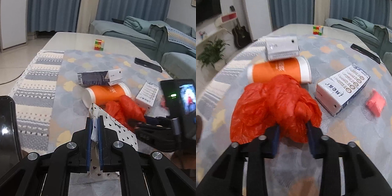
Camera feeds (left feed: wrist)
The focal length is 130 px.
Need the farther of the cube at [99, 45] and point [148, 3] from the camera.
point [148, 3]
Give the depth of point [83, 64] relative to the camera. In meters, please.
0.502 meters
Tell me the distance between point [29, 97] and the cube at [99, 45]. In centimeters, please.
52.6 centimeters
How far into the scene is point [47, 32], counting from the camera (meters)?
2.057 meters
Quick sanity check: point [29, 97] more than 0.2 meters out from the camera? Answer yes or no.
yes
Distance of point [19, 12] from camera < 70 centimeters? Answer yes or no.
no
